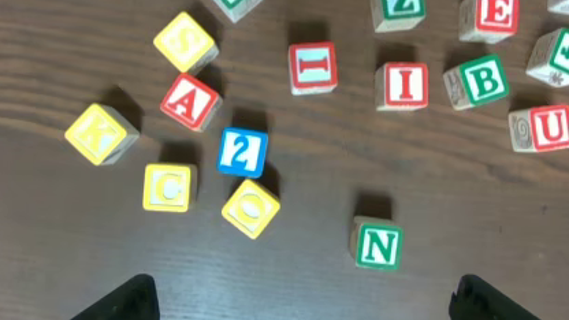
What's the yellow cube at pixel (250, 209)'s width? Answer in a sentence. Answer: I'd say 3.0 centimetres.
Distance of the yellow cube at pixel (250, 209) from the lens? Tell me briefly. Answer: 29.8 centimetres, roughly.
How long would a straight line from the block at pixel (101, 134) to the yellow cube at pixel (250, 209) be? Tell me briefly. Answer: Looks like 11.0 centimetres.
